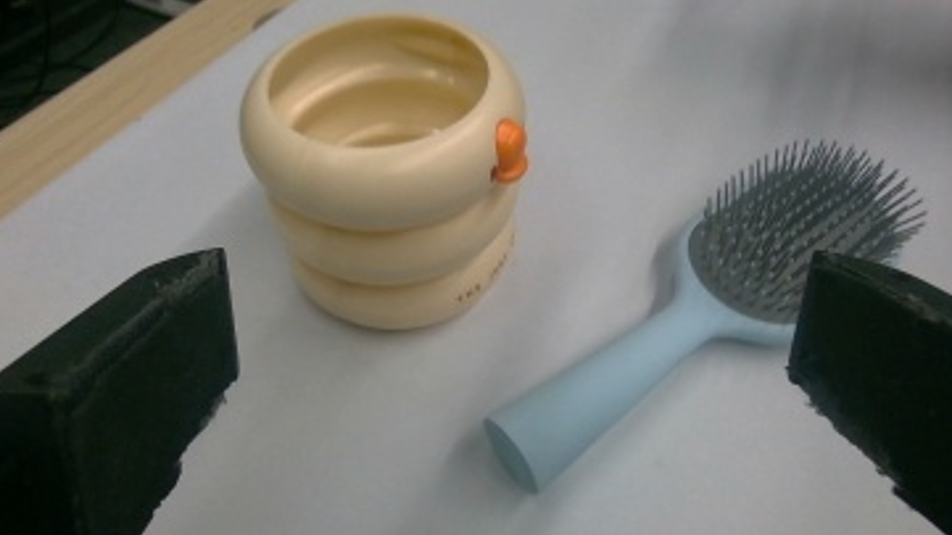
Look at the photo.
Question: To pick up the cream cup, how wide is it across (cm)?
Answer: 9.5

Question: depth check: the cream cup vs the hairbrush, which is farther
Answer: hairbrush

